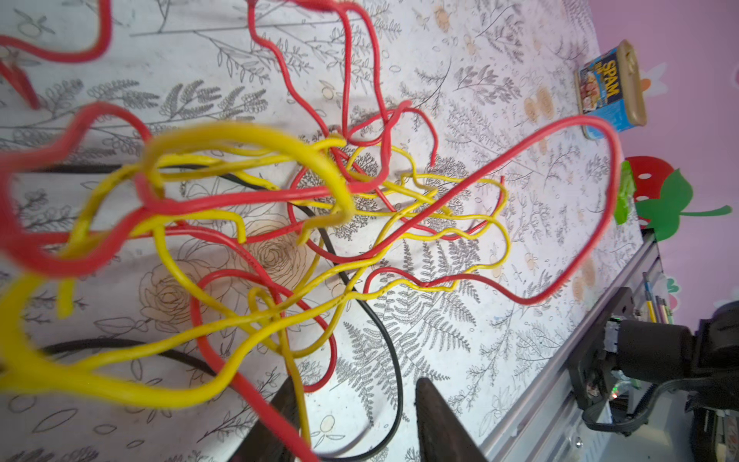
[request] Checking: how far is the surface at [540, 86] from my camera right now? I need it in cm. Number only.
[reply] 30.6
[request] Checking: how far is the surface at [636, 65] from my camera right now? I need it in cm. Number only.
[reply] 33.4
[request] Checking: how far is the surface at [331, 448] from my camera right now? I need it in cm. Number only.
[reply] 14.2
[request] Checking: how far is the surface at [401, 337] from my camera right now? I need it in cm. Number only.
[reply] 17.2
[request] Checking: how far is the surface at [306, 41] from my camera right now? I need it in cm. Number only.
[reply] 15.6
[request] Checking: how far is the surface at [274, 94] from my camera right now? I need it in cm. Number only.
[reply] 14.3
